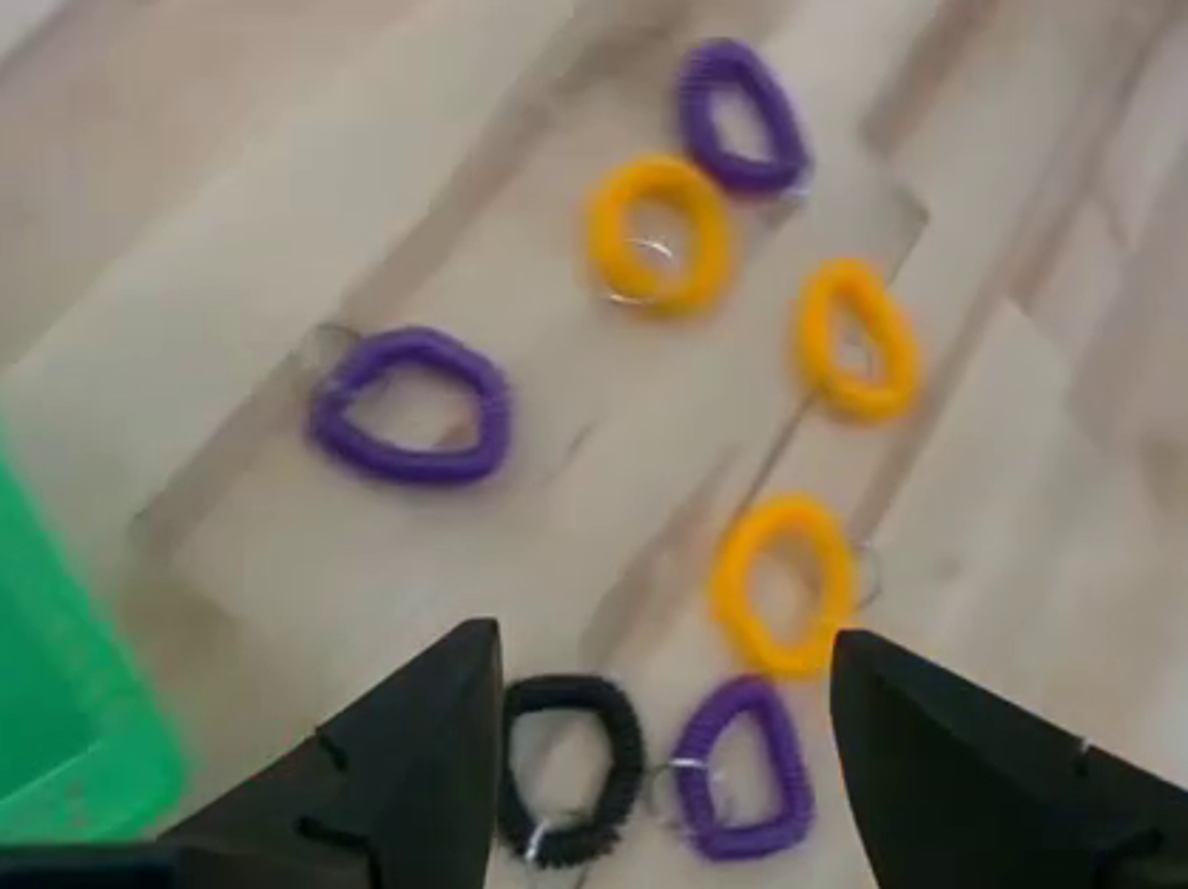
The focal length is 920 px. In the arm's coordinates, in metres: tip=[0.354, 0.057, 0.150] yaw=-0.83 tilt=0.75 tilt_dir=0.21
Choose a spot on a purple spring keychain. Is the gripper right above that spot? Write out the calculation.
Purple spring keychain: at (413, 345)
Going straight down, the gripper lands at: (398, 720)
Error right in the image: about -0.004 m
Error up in the image: about 0.099 m
Image right, in the arm's axes = (cos(yaw), sin(yaw)) = (cos(-0.83), sin(-0.83)) = (0.675, -0.738)
Image up, in the arm's axes = (-sin(yaw), cos(yaw)) = (0.738, 0.675)
Move = error right * image right + error up * image up = -0.004 * (0.675, -0.738) + 0.099 * (0.738, 0.675) = (0.070, 0.070) m
Goal = tip + move = (0.354, 0.057) + (0.070, 0.070) = (0.424, 0.127) m
Length of the move = sqrt(0.070^2 + 0.070^2) = 0.099 m
Lined up (within 0.02 m)? 0.099 >= 0.02, so no
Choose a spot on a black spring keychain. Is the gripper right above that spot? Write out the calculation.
Black spring keychain: at (561, 842)
Going straight down, the gripper lands at: (398, 720)
Error right in the image: about 0.045 m
Error up in the image: about -0.031 m
Image right, in the arm's axes = (cos(yaw), sin(yaw)) = (cos(-0.83), sin(-0.83)) = (0.675, -0.738)
Image up, in the arm's axes = (-sin(yaw), cos(yaw)) = (0.738, 0.675)
Move = error right * image right + error up * image up = 0.045 * (0.675, -0.738) + (-0.031) * (0.738, 0.675) = (0.007, -0.054) m
Goal = tip + move = (0.354, 0.057) + (0.007, -0.054) = (0.361, 0.003) m
Length of the move = sqrt(0.007^2 + (-0.054)^2) = 0.054 m
Lined up (within 0.02 m)? 0.054 >= 0.02, so no
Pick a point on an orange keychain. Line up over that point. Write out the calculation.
Orange keychain: at (845, 285)
Going straight down, the gripper lands at: (398, 720)
Error right in the image: about 0.143 m
Error up in the image: about 0.149 m
Image right, in the arm's axes = (cos(yaw), sin(yaw)) = (cos(-0.83), sin(-0.83)) = (0.675, -0.738)
Image up, in the arm's axes = (-sin(yaw), cos(yaw)) = (0.738, 0.675)
Move = error right * image right + error up * image up = 0.143 * (0.675, -0.738) + 0.149 * (0.738, 0.675) = (0.206, -0.005) m
Goal = tip + move = (0.354, 0.057) + (0.206, -0.005) = (0.560, 0.052) m
Length of the move = sqrt(0.206^2 + (-0.005)^2) = 0.206 m
Already lined up (within 0.02 m)? 0.206 >= 0.02, so no
